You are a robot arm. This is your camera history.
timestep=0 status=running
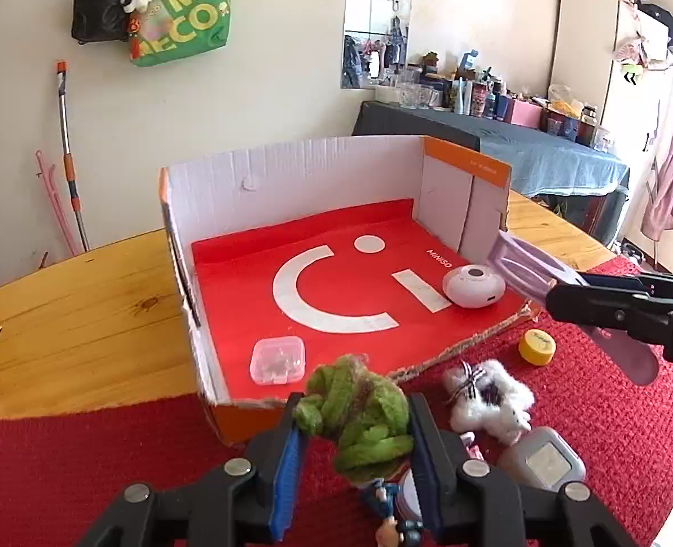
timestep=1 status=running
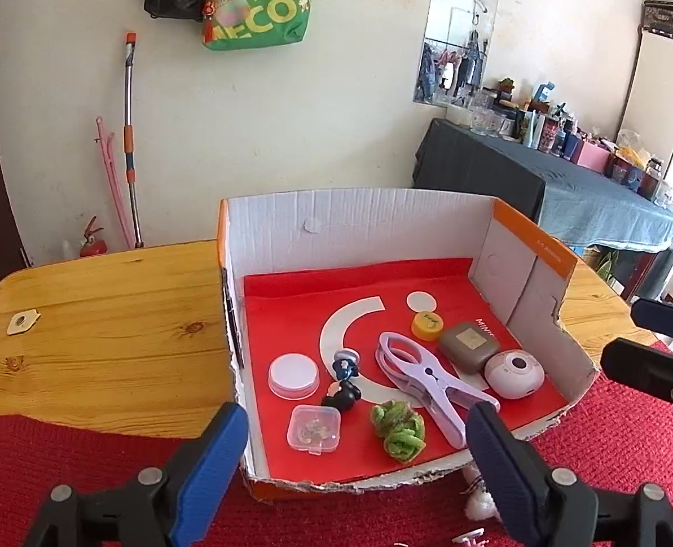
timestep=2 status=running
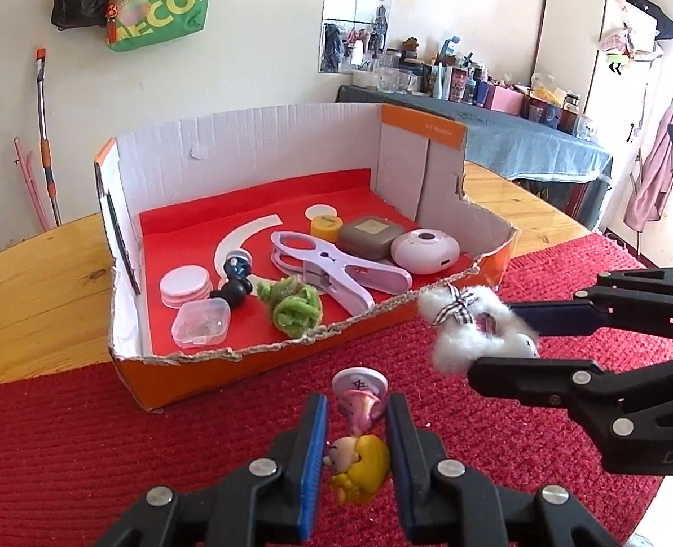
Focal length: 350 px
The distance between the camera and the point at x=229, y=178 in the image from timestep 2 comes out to 334 mm.
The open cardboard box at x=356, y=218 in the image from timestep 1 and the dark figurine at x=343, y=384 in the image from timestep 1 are 166 mm apart.
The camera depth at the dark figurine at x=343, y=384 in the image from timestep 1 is 246 mm.
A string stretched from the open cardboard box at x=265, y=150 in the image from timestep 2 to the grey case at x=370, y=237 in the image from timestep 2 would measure 150 mm.
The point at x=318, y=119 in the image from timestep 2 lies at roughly 346 mm from the camera.
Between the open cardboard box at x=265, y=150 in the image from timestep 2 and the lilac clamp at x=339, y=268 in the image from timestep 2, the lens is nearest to the lilac clamp.
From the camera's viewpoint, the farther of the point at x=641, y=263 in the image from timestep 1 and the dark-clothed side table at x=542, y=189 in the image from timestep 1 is the point at x=641, y=263 in the image from timestep 1.
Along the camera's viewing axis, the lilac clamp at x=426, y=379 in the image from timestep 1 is 254 mm out.
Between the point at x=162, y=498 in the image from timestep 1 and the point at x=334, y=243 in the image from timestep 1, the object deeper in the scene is the point at x=334, y=243 in the image from timestep 1.
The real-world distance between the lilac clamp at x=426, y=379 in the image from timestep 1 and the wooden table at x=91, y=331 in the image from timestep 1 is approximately 341 mm.
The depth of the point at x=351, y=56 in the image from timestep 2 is 1278 mm.
